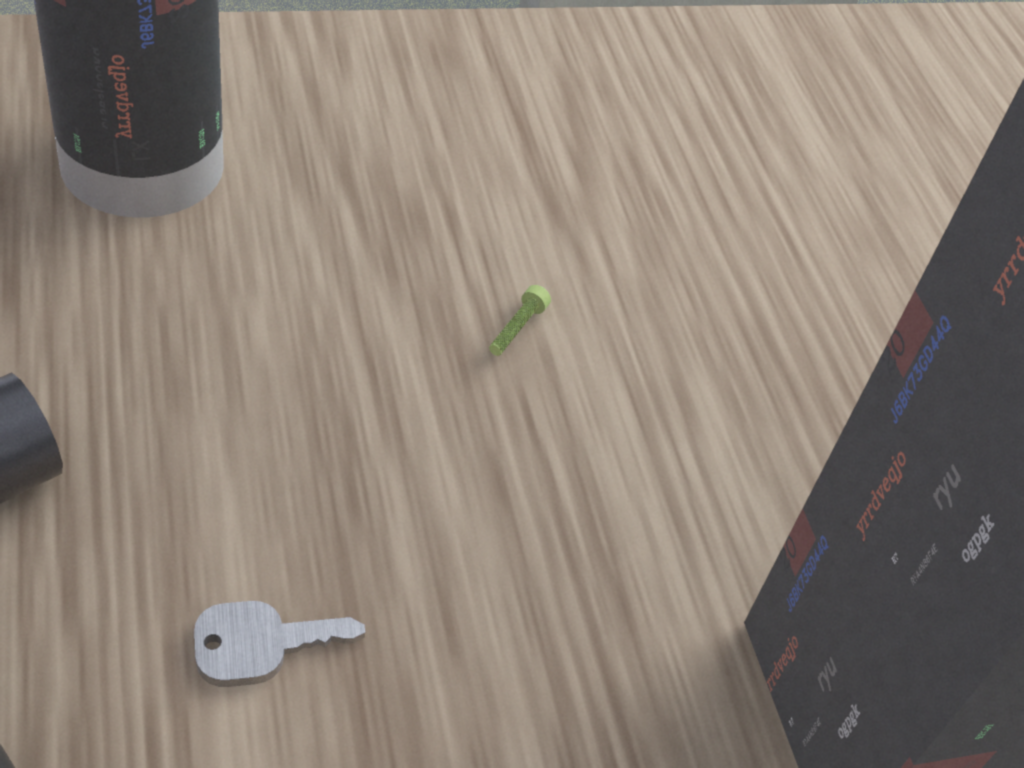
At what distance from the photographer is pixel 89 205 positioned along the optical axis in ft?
1.269

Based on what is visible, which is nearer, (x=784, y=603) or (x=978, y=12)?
(x=784, y=603)

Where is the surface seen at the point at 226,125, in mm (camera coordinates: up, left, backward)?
(80, 88, -418)

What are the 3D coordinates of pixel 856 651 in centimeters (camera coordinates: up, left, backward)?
(-5.4, -6.9, -27.1)

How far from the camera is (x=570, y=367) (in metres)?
0.372

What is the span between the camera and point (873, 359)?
1.278ft

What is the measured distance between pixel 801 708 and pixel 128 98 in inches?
8.94

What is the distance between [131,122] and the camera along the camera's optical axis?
36.1 cm

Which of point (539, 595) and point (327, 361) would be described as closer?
point (539, 595)

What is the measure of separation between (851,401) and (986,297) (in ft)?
0.531

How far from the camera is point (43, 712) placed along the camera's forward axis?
287mm

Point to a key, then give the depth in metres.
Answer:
(259, 641), 0.301 metres

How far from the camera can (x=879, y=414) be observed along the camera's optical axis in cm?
25.4

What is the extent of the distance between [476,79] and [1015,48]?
0.687 feet

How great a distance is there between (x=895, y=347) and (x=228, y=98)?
254 mm

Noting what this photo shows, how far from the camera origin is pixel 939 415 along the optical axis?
0.234m

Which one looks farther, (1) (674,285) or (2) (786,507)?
(1) (674,285)

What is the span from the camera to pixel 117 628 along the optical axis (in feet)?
0.992
